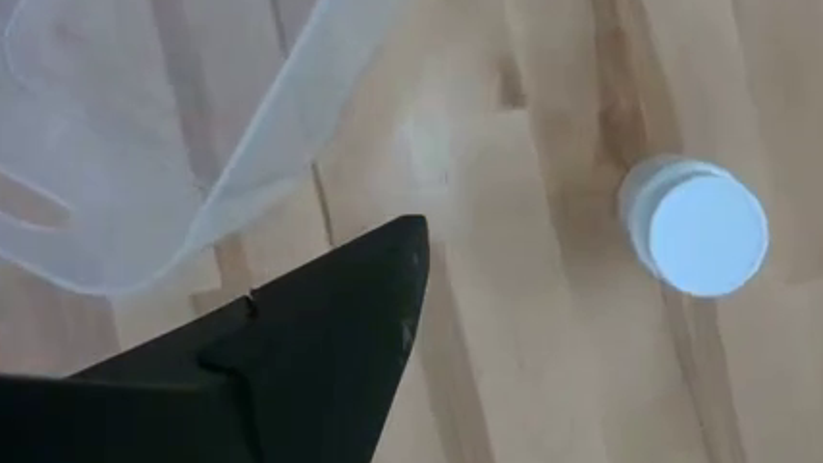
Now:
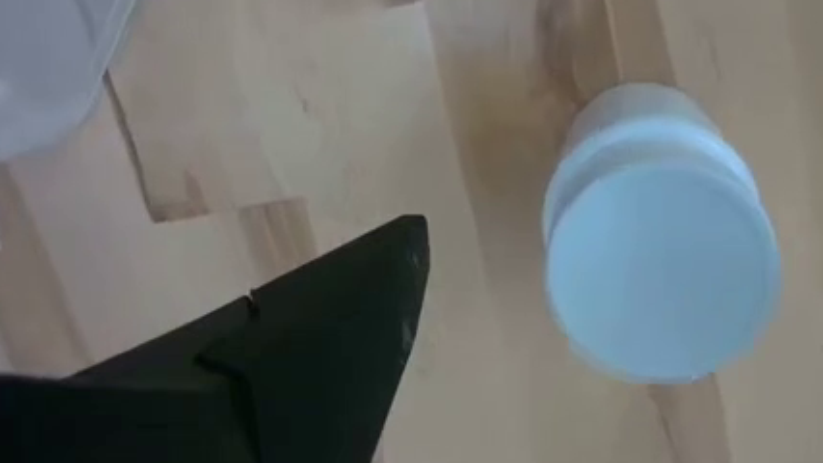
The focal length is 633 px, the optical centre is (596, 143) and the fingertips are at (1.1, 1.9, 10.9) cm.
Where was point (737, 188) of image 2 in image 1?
[747, 193]
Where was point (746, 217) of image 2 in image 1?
[753, 214]
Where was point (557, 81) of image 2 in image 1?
[613, 156]
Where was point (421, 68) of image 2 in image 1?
[524, 150]
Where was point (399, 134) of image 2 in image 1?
[509, 193]
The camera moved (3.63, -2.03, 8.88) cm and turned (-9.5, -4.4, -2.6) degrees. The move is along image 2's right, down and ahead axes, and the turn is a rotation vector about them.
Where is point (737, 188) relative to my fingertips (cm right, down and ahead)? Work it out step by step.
Match in image 1: (747, 193)
Lens distortion: small
Corrected for the turn = (747, 193) rotated by (9.5, 4.4, 2.6) degrees = (799, 96)
Disparity in y = 96 - 188 = -92 px
Pixels from centre = 96 - 143 = -47 px
Depth = (focal length * move down - pixels from centre * move ahead) / disparity = (633 * (-2.03) - (-47) * 8.88) / (-92) = (-1284.99 - (-417.36)) / (-92) = -867.63 / (-92) = 9.4 cm
Right of the camera = (x - centre x) * depth / focal length = (737 - 596) * 9.4 / 633 = 2.1 cm
Down from the camera = (y - centre y) * depth / focal length = (188 - 143) * 9.4 / 633 = 0.7 cm
From the fingertips = (right, down, depth) - fingertips = (2.1, 0.7, 9.4) - (1.1, 1.9, 10.9) = (1.0, -1.2, -1.5) cm
Between the fingers? maybe
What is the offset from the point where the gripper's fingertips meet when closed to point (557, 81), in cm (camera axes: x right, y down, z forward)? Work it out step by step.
Match in image 1: (613, 156)
Lens distortion: small
Corrected for the turn = (613, 156) rotated by (9.5, 4.4, 2.6) degrees = (664, 52)
Disparity in x = 664 - 557 = 107 px
Pixels from centre = 664 - 596 = 68 px
Depth = (focal length * move right - pixels from centre * move ahead) / disparity = (633 * 3.63 - 68 * 8.88) / 107 = (2297.79 - 603.84) / 107 = 1693.95 / 107 = 15.8 cm
Right of the camera = (x - centre x) * depth / focal length = (557 - 596) * 15.8 / 633 = -1.0 cm
Down from the camera = (y - centre y) * depth / focal length = (81 - 143) * 15.8 / 633 = -1.5 cm
From the fingertips = (right, down, depth) - fingertips = (-1.0, -1.5, 15.8) - (1.1, 1.9, 10.9) = (-2.1, -3.4, 4.9) cm
Between the fingers? no
